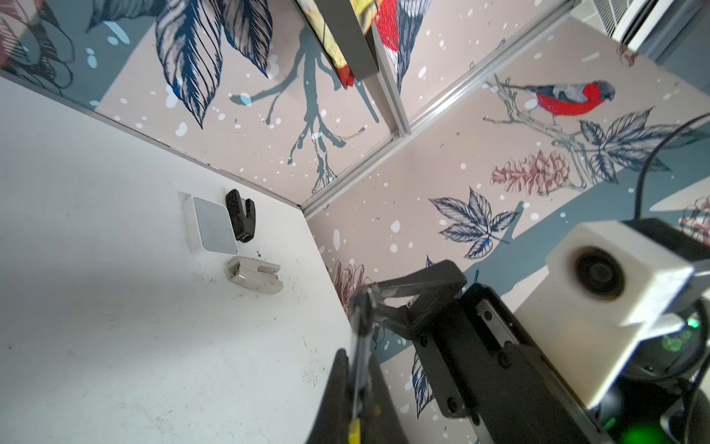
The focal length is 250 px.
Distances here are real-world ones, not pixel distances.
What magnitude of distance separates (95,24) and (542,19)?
3.252 feet

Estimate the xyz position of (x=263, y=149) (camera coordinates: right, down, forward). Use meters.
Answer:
(-0.222, -0.159, 0.620)

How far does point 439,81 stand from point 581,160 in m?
0.403

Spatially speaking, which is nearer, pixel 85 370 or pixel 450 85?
pixel 85 370

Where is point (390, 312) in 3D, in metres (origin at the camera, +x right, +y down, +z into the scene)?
(0.027, 0.064, 0.177)

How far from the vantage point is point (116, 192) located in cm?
32.8

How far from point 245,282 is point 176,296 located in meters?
0.106

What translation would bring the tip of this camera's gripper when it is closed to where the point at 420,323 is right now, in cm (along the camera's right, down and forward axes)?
(4.9, 2.2, 8.7)

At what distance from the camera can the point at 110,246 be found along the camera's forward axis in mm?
287

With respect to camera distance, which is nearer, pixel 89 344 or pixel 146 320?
pixel 89 344

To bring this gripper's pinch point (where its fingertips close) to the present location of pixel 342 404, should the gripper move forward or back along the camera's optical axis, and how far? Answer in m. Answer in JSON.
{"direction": "back", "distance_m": 0.027}

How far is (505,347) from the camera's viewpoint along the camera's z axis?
14.0 cm

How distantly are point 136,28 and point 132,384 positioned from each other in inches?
16.75

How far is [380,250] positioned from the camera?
765 millimetres

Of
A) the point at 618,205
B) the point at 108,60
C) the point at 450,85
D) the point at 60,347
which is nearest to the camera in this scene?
the point at 60,347

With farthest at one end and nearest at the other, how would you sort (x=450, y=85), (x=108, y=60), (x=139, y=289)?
1. (x=450, y=85)
2. (x=108, y=60)
3. (x=139, y=289)

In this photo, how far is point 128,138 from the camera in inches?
15.30

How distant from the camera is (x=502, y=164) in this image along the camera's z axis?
2.205 feet

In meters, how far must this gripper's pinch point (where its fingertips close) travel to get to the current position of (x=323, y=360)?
0.464

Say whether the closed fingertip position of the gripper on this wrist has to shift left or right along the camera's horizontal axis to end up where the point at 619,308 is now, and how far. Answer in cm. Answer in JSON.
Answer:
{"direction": "right", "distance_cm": 11.0}

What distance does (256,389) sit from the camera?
1.131 ft

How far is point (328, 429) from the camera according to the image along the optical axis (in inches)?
2.39

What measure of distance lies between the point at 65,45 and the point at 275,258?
42.7 centimetres

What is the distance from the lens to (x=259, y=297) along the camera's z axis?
1.462 ft

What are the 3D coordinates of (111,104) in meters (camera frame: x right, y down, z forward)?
(-0.386, -0.168, 0.397)

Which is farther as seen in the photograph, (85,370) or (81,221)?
(81,221)

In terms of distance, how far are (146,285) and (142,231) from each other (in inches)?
2.89
